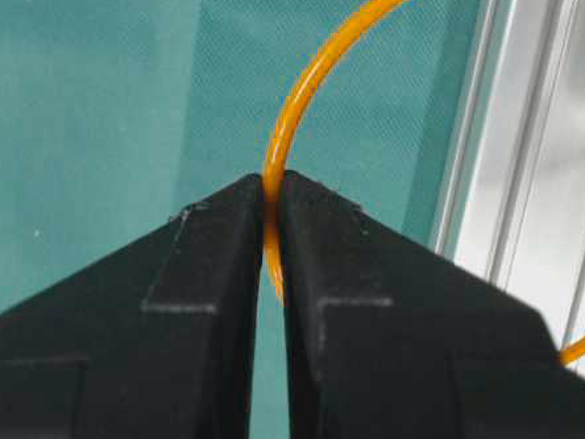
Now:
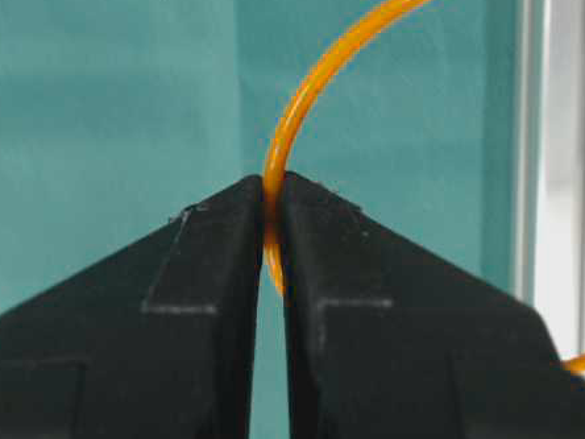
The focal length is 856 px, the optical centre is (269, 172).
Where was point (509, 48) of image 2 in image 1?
[469, 25]
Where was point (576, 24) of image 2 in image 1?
[539, 11]
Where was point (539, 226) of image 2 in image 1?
[469, 201]
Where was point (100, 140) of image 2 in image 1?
[48, 44]
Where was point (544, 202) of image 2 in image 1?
[478, 179]
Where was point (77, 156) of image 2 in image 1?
[21, 56]
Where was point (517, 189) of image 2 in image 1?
[452, 164]
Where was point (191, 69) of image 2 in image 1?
out of view
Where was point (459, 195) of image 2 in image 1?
[395, 161]
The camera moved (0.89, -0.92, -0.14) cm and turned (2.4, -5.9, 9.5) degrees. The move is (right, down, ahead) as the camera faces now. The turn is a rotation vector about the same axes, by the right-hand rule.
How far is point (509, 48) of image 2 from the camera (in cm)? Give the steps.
Same point in image 1: (469, 25)
Lens distortion: small
Corrected for the turn = (469, 25) rotated by (-2.4, 5.9, -9.5) degrees = (537, 19)
Disparity in y = 19 − 48 = -29 px
Pixels from centre = 19 − 172 = -153 px
Depth = (focal length × move down − pixels from centre × move ahead) / disparity = (856 × (-0.92) − (-153) × (-0.14)) / (-29) = (-787.52 − 21.42) / (-29) = -808.94 / (-29) = 27.9 cm
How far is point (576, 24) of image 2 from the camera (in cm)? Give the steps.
Same point in image 1: (539, 11)
Lens distortion: small
Corrected for the turn = (539, 11) rotated by (-2.4, 5.9, -9.5) degrees = (608, -8)
Disparity in x = 608 − 576 = 32 px
Pixels from centre = 608 − 269 = 339 px
Depth = (focal length × move right − pixels from centre × move ahead) / disparity = (856 × 0.89 − 339 × (-0.14)) / 32 = (761.84 − (-47.46)) / 32 = 809.3 / 32 = 25.3 cm
